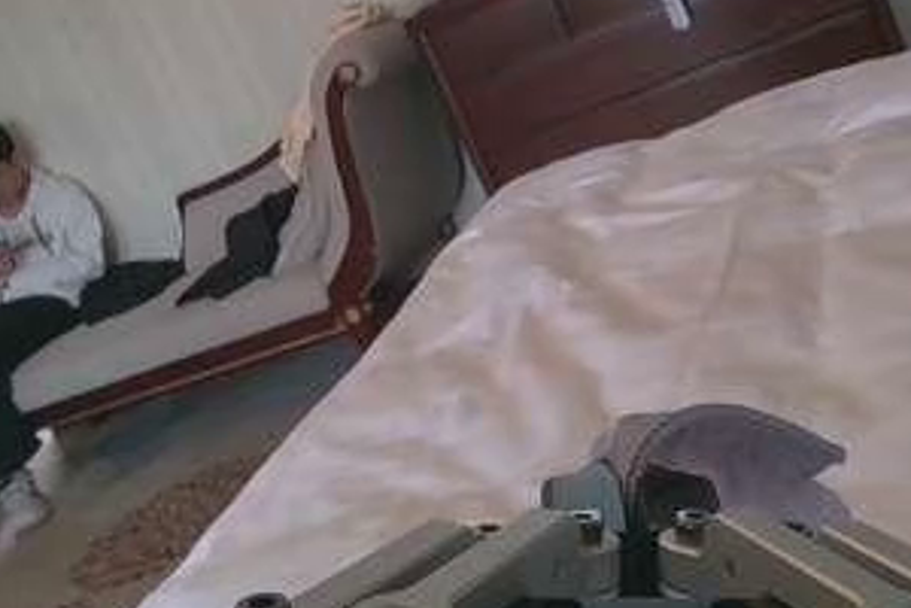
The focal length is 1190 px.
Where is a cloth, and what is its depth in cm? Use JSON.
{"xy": [50, 235], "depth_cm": 404.0}
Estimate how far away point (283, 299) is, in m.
3.220
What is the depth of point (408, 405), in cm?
99.4
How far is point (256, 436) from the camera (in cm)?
334.2
